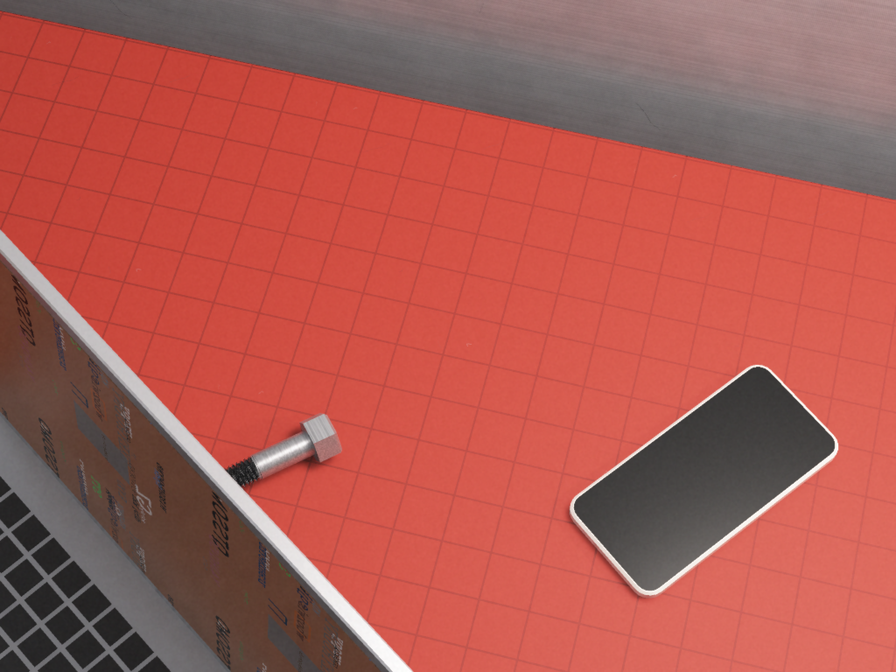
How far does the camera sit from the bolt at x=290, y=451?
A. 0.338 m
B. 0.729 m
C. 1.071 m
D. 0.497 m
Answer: C
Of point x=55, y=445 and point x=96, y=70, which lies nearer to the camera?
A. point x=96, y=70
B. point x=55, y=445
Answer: B
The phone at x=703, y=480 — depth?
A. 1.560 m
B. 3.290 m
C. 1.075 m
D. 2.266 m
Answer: C
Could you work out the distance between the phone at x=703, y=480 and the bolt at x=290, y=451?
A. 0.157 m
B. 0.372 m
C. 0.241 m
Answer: C
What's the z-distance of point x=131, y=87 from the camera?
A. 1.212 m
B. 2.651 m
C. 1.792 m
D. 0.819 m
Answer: A
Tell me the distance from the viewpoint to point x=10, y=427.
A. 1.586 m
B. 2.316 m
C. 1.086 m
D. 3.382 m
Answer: C
